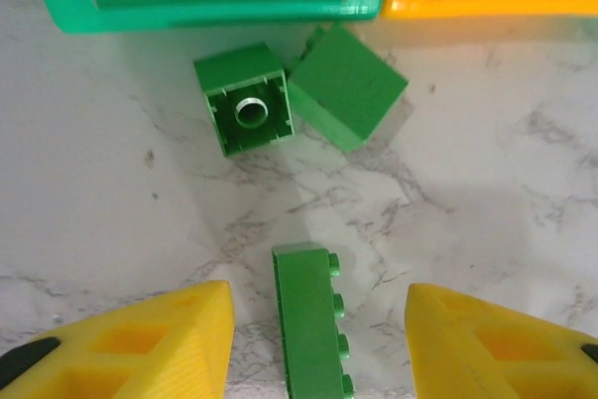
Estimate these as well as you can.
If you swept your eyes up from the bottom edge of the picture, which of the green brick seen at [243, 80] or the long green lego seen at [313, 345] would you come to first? the long green lego
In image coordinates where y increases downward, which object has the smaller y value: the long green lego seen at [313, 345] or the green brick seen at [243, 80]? the green brick
